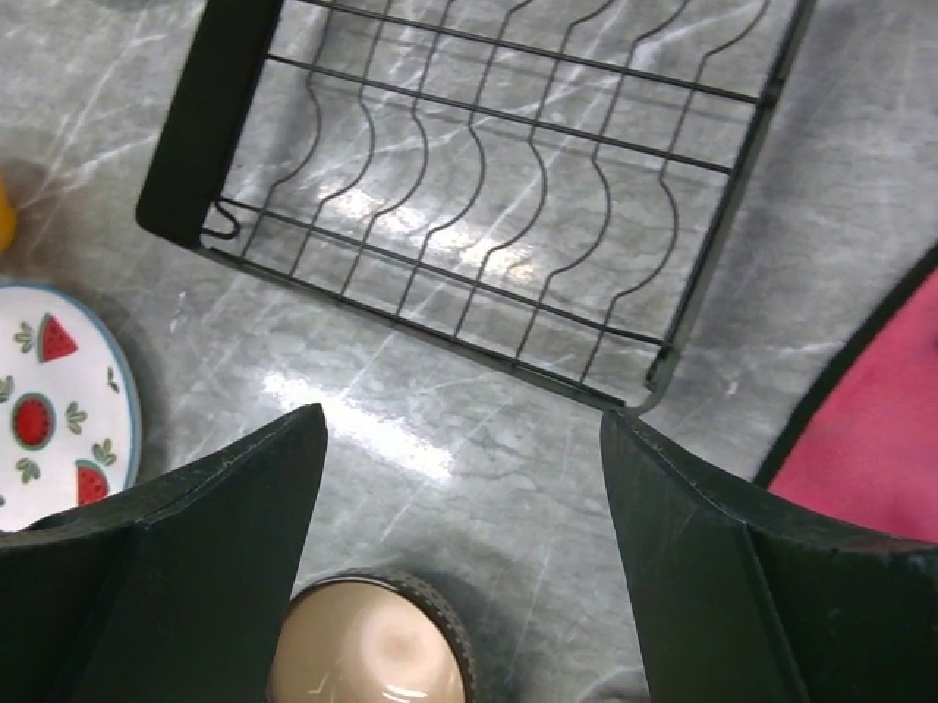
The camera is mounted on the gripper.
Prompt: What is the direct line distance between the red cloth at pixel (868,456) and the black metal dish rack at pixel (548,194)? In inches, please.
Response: ~8.0 inches

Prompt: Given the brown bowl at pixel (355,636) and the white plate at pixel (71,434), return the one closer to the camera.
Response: The brown bowl

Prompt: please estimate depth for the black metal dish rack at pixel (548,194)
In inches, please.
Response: ~12.7 inches

